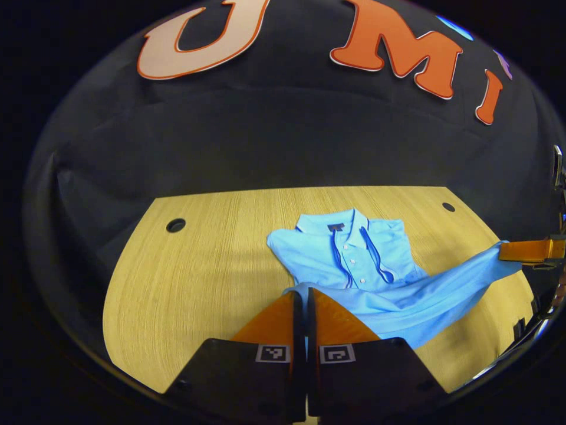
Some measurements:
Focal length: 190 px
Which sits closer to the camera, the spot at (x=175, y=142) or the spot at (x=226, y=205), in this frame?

The spot at (x=175, y=142).

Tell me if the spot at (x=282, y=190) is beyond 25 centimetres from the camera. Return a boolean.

True

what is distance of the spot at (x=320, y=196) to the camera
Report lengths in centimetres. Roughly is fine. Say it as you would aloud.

Fifty-three centimetres.

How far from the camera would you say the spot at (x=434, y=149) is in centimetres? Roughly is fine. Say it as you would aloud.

Forty centimetres.

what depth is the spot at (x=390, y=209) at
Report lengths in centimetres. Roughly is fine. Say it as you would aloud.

Forty-eight centimetres.

